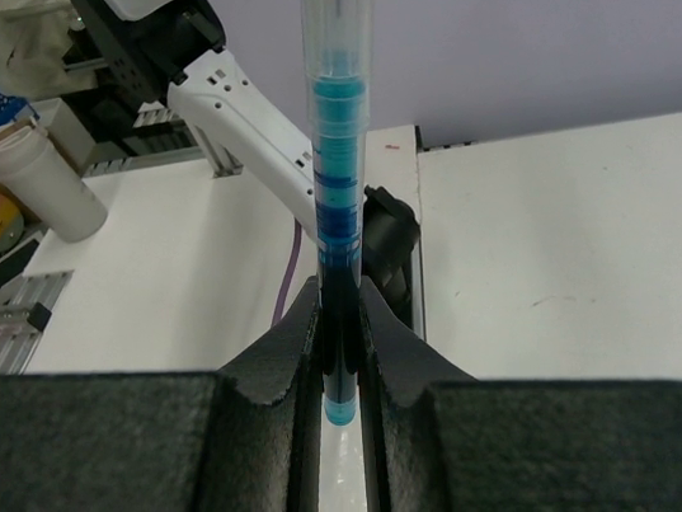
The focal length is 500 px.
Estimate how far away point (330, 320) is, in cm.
11.8
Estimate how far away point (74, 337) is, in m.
0.637
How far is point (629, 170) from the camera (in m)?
0.600
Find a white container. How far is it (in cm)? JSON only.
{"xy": [22, 159], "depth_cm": 65.2}
